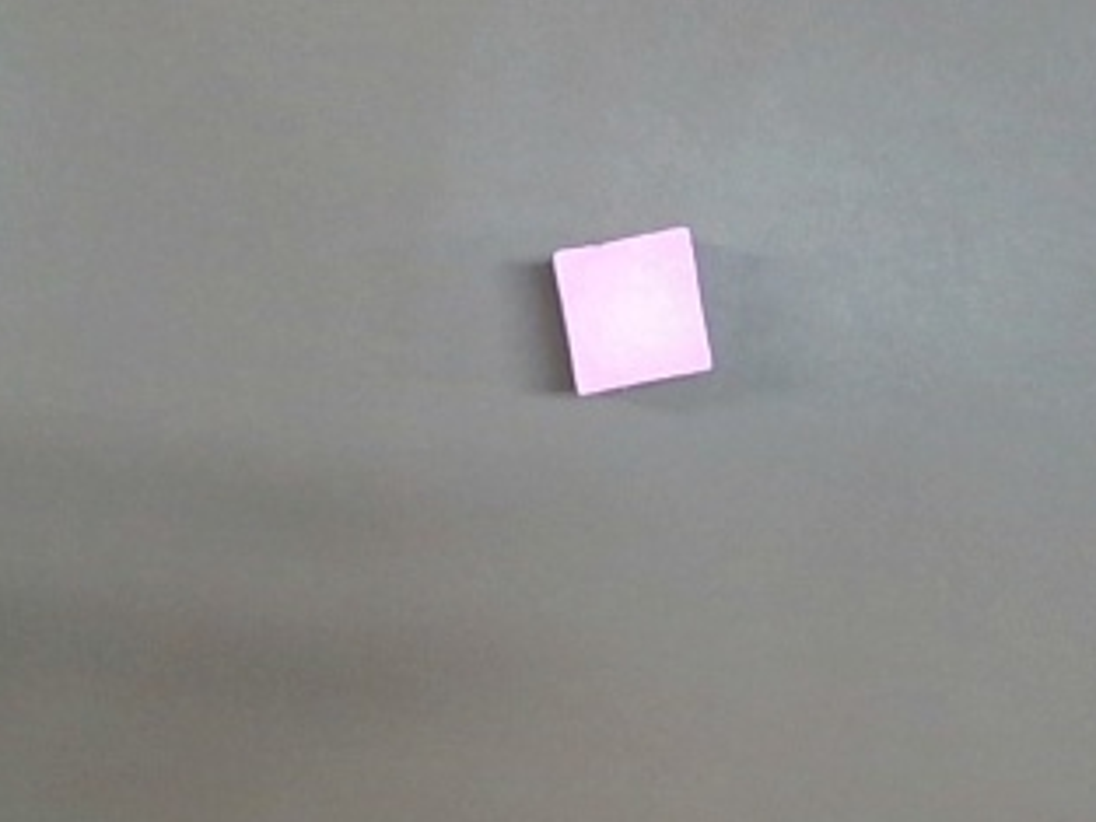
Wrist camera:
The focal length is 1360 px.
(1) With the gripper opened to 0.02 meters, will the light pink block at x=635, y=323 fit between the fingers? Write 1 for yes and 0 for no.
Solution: 0
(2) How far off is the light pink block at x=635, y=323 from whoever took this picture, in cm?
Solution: Roughly 59.1 centimeters.
